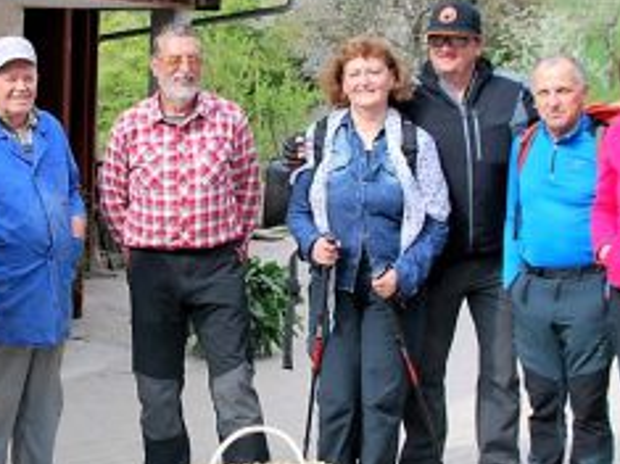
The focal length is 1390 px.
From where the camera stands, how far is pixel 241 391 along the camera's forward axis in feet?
18.9

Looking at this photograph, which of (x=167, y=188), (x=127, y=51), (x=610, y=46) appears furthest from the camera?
(x=610, y=46)

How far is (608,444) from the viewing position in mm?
5815

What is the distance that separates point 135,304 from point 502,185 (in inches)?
64.7

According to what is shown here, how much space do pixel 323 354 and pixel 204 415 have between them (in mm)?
2745

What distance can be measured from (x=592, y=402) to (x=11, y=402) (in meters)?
2.34

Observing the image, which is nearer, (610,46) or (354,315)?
(354,315)

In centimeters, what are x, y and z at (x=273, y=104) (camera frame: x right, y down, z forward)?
(-83, -285, 3101)

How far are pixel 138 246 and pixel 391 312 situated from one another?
3.55ft

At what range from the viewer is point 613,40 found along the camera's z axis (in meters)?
45.9

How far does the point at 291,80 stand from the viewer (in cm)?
3294

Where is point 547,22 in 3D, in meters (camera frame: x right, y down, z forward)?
(6.53, -5.80, 38.88)

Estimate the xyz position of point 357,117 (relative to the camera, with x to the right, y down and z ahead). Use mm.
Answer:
(195, -476, 5787)

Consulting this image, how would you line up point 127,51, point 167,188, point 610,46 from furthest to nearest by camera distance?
point 610,46 → point 127,51 → point 167,188

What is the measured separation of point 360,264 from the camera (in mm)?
5718

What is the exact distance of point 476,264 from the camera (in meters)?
6.08

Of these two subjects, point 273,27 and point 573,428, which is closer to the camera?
point 573,428

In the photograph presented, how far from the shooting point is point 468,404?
350 inches

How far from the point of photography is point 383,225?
18.7 ft

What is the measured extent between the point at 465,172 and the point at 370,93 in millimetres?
577

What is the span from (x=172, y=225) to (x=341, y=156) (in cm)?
75

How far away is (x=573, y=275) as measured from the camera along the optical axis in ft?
18.5
